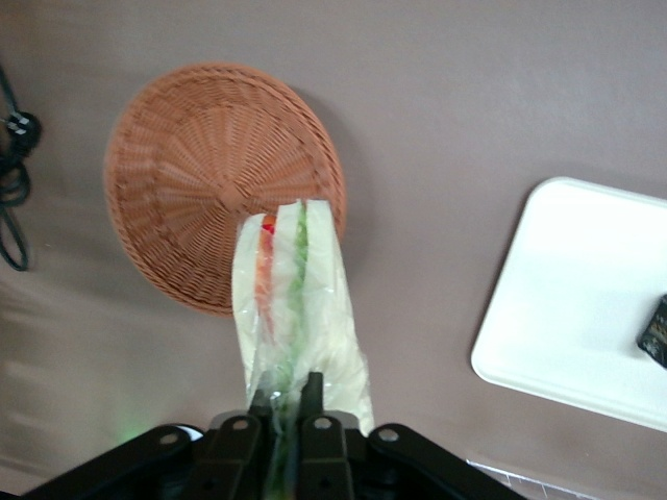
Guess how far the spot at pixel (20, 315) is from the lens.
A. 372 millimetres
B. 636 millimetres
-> B
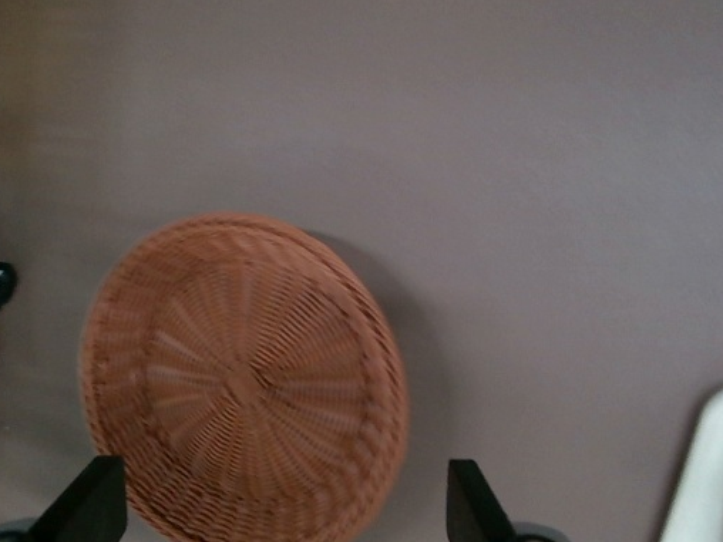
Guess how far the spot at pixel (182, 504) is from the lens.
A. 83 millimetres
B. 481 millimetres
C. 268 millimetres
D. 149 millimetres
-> B
